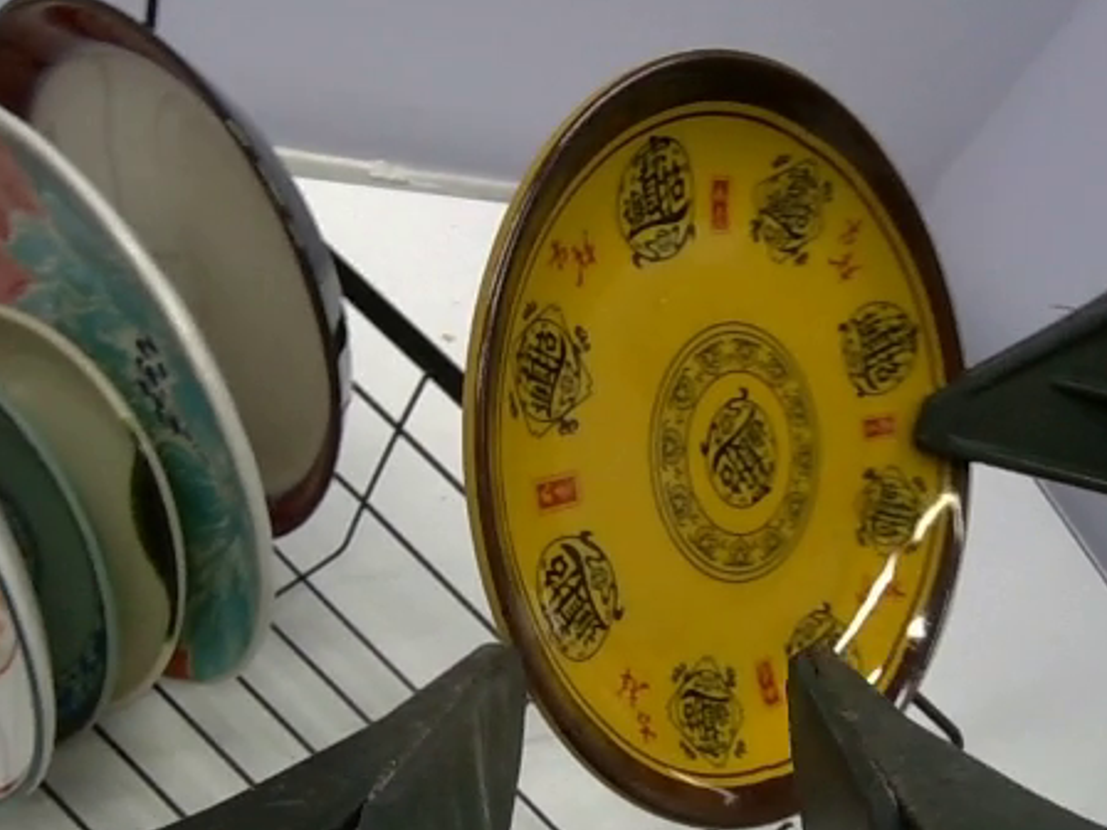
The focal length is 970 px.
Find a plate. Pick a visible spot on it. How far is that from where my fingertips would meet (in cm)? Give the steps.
Where the fingertips would meet: pixel (658, 660), depth ≈ 14.9 cm
Plate: pixel (715, 342), depth ≈ 19.7 cm
Forward = object depth - fingertip depth = 19.7 - 14.9 = 4.8 cm
Right of the fingertips ≈ 1.0 cm
Down from the fingertips ≈ -6.0 cm
Total distance = √(forward² + right² + down²) = √(4.8² + 1.0² + (-6.0)²) = 7.7 cm
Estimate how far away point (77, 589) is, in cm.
30.1
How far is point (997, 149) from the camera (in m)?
0.93
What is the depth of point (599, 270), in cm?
17.2
